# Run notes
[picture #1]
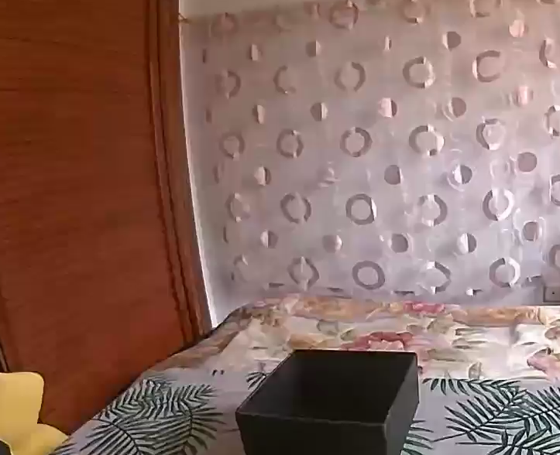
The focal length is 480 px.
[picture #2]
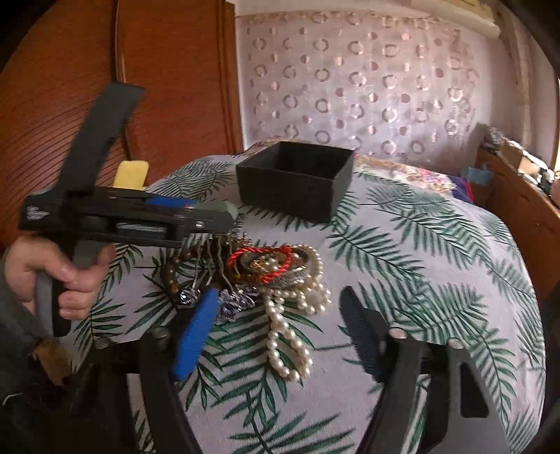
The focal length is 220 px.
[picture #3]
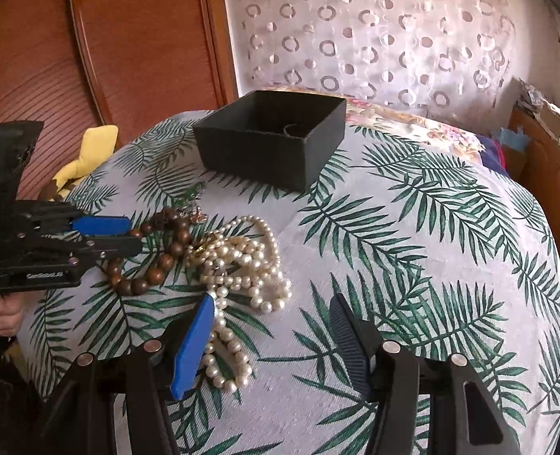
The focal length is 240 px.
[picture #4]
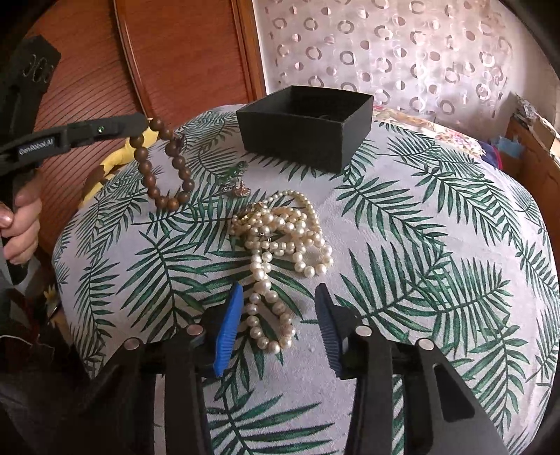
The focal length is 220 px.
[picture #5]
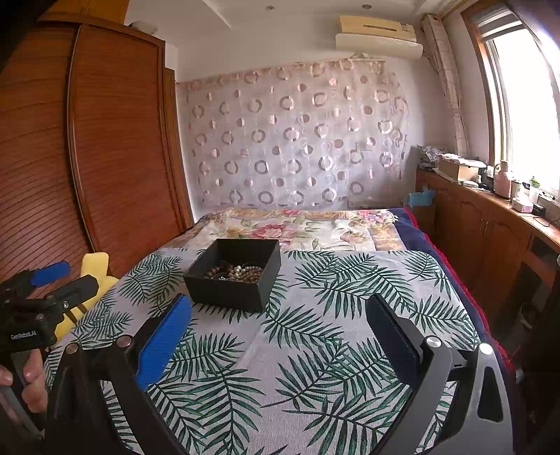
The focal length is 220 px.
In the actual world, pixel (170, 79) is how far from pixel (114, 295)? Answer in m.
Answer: 2.36 m
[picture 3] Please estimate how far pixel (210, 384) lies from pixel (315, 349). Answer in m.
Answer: 0.07 m
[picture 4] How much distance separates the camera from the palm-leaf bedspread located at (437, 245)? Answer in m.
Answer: 0.14 m
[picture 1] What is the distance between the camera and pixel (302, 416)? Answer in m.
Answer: 0.43 m
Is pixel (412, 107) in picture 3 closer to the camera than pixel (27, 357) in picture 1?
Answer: no
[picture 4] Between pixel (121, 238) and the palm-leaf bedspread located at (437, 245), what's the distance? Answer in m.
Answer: 0.31 m
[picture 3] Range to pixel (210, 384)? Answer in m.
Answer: 0.12 m
